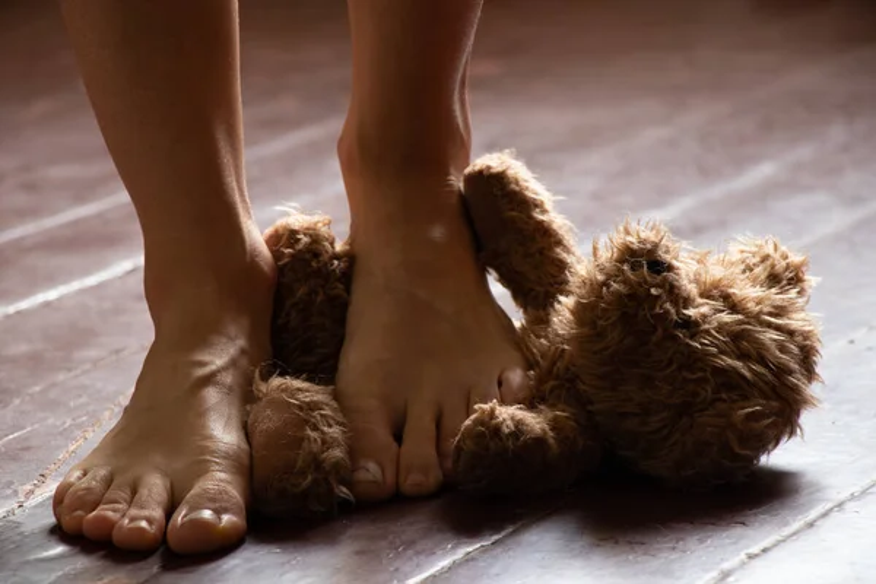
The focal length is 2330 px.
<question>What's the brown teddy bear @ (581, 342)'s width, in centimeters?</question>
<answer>16.4</answer>
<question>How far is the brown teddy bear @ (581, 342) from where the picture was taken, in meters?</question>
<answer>1.188</answer>
